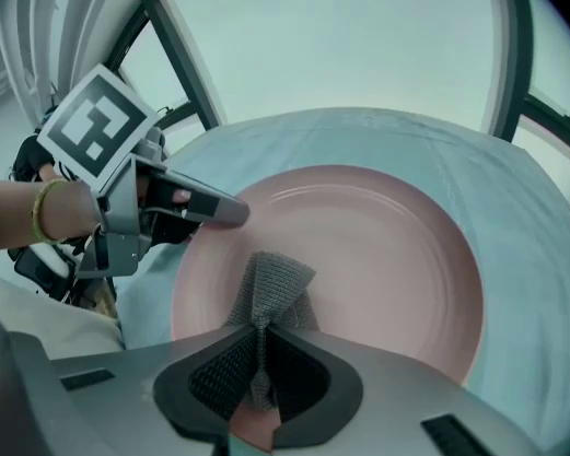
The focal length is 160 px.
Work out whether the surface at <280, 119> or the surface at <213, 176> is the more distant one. the surface at <280, 119>
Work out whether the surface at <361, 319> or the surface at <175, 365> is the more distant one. the surface at <361, 319>
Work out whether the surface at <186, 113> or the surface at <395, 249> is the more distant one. the surface at <186, 113>
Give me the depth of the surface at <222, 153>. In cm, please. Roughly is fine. 41 centimeters
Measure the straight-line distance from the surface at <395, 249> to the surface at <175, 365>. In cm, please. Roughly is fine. 18 centimeters
